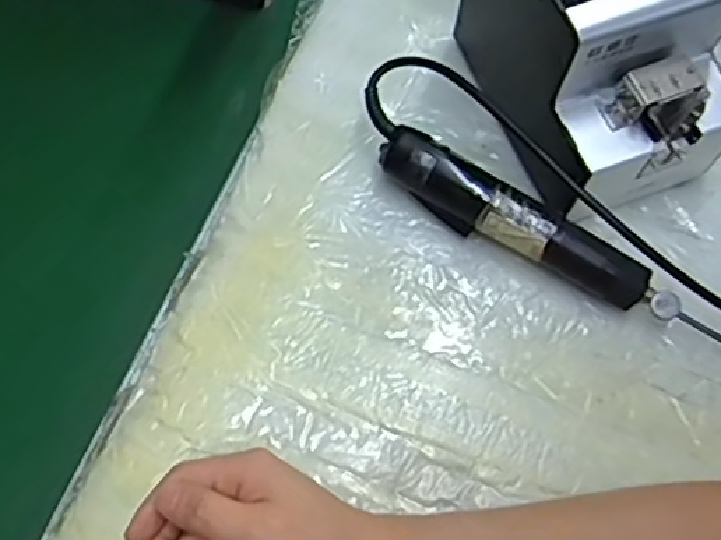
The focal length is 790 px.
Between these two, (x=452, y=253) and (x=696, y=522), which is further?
(x=452, y=253)

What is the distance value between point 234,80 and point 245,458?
0.344 meters

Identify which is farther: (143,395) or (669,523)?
(143,395)

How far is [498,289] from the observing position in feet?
1.785

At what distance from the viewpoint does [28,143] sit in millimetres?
731

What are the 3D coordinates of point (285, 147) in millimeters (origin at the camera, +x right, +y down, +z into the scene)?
(-55, -90, 582)

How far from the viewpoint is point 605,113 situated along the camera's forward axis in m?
0.518

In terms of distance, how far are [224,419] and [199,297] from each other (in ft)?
0.278

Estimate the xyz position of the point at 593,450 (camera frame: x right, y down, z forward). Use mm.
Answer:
(148, 115, 501)

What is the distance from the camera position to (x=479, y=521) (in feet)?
1.400

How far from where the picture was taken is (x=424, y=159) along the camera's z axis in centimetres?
53.6

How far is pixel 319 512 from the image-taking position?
405 millimetres

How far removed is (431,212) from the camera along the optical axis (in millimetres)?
559

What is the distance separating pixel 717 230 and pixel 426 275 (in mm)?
217

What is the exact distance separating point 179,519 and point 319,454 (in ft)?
0.367

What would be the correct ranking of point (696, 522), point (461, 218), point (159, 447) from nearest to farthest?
point (696, 522) → point (159, 447) → point (461, 218)

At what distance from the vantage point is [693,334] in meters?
0.530

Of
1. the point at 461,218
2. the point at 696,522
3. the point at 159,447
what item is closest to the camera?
the point at 696,522

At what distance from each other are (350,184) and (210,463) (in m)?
0.235

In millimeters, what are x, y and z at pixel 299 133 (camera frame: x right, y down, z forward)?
(-45, -102, 588)

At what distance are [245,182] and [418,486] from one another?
0.800ft

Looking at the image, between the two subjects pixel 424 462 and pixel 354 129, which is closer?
pixel 424 462

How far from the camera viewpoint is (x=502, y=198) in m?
0.530
